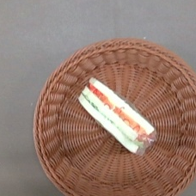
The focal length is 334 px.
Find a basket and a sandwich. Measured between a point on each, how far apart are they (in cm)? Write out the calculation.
Basket: at (62, 171), depth ≈ 58.3 cm
Sandwich: at (116, 115), depth ≈ 50.5 cm
Difference in the image plane ≈ 12.9 cm
Depth difference = 58.3 - 50.5 = 7.8 cm
Total distance = sqrt(difference in the image plane^2 + depth difference^2) = sqrt(12.9^2 + 7.8^2) = 15.1 cm
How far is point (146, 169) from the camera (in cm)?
60.5
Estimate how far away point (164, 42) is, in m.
0.578
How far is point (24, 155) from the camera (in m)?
0.616
